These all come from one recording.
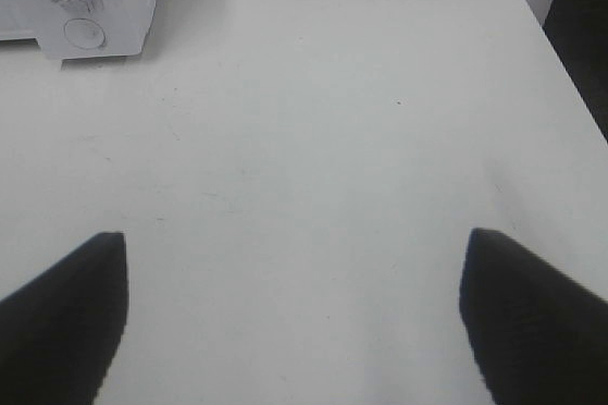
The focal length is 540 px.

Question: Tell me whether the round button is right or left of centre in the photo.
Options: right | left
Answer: left

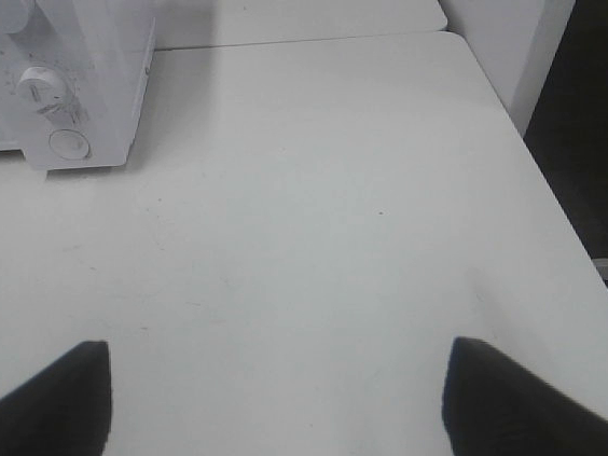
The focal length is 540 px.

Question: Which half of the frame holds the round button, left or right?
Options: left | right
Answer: left

